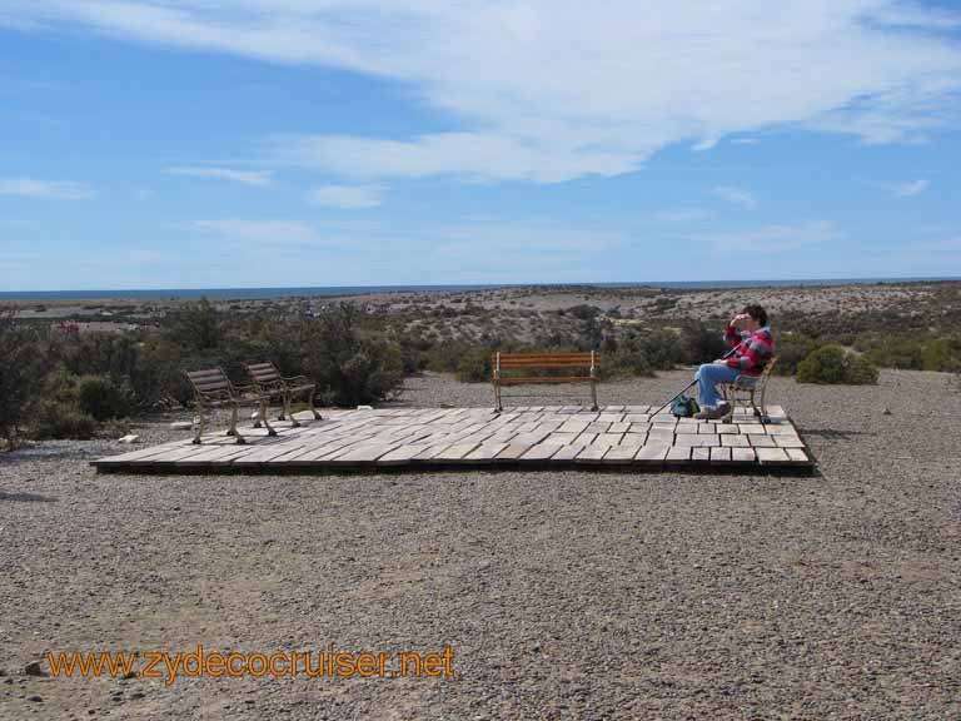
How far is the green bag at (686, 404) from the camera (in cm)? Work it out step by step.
Endpoints: (670, 406), (698, 406)
True span ~ 33.9 cm
Span in the image = 698 - 670 = 28 px
Focal length ~ 1030 px
Distance from the camera = focal length * true span / span in the image = 1030 * 33.9 / 28 = 1247.0 cm
